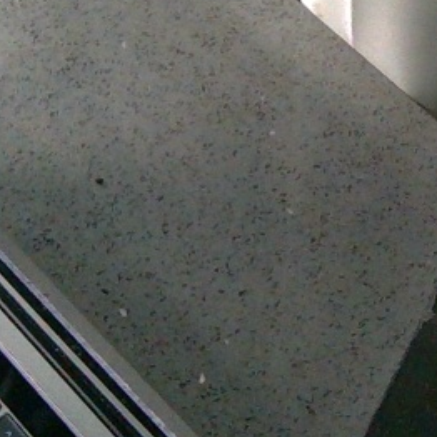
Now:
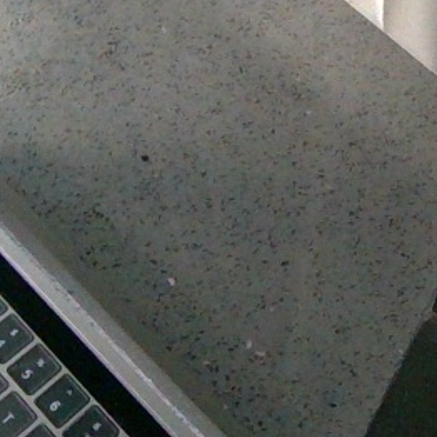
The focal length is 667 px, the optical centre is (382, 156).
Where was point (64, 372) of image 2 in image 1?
[4, 412]
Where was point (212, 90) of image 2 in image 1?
[172, 109]
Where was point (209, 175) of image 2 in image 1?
[166, 200]
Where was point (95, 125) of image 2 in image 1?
[49, 146]
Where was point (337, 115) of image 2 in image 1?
[302, 136]
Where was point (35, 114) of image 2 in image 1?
out of view
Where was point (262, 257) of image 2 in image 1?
[219, 287]
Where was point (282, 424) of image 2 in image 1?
out of view
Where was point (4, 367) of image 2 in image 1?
out of view
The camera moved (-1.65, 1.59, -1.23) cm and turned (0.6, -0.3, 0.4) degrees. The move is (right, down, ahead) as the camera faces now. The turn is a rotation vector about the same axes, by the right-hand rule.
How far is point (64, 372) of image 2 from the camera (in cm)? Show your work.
In image 1: (4, 412)
Lens distortion: too large to triangulate
Estimated depth ≈ 28.0 cm
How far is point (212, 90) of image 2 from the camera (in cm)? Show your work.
In image 1: (172, 109)
Lens distortion: small
Without the rotation = (172, 109) rotated by (-0.6, 0.3, -0.4) degrees = (176, 118)
Disparity in x = 176 − 212 = -36 px
Pixels from centre = 176 − 382 = -206 px
Depth = (focal length × move right − pixels from centre × move ahead) / disparity = (667 × (-1.65) − (-206) × (-1.23)) / (-36) = (-1100.55 − 253.38) / (-36) = -1353.93 / (-36) = 37.6 cm
